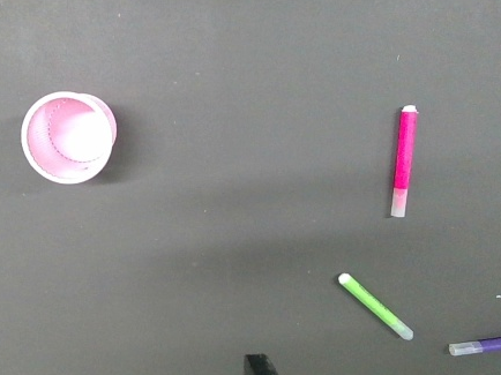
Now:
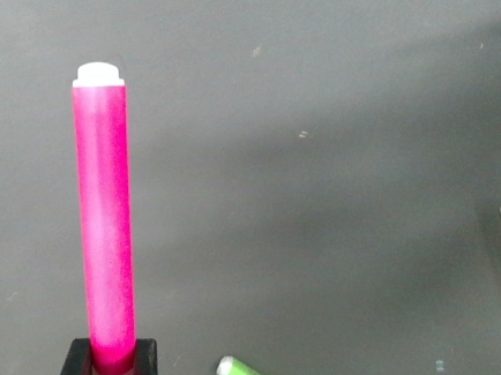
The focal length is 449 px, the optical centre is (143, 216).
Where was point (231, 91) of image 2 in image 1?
[377, 83]
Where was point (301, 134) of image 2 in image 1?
[420, 116]
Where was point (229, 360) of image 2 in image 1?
[346, 276]
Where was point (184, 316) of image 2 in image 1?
[320, 238]
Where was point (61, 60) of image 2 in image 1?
[271, 53]
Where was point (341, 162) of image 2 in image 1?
[444, 138]
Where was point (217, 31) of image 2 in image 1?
[375, 43]
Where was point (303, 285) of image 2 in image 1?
[406, 224]
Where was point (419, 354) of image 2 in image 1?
[484, 286]
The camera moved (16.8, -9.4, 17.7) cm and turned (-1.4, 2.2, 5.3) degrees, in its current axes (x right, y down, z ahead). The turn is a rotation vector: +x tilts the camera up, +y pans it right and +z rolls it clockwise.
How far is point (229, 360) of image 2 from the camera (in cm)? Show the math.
Match in image 1: (346, 276)
Lens distortion: small
Without the rotation = (346, 276) rotated by (1.4, -2.2, -5.3) degrees = (329, 246)
Shift in y = 246 - 360 = -114 px
Pixels from centre = 246 - 216 = 30 px
Depth = (focal length * move down - pixels from centre * move ahead) / shift = (449 * (-9.4) - 30 * 17.7) / (-114) = (-4220.6 - 531) / (-114) = -4751.6 / (-114) = 41.7 cm
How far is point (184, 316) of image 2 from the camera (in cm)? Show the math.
Match in image 1: (320, 238)
Lens distortion: small
Without the rotation = (320, 238) rotated by (1.4, -2.2, -5.3) degrees = (301, 211)
Shift in x = 301 - 184 = 117 px
Pixels from centre = 301 - 143 = 158 px
Depth = (focal length * move right - pixels from centre * move ahead) / shift = (449 * 16.8 - 158 * 17.7) / 117 = (7543.2 - 2796.6) / 117 = 4746.6 / 117 = 40.6 cm
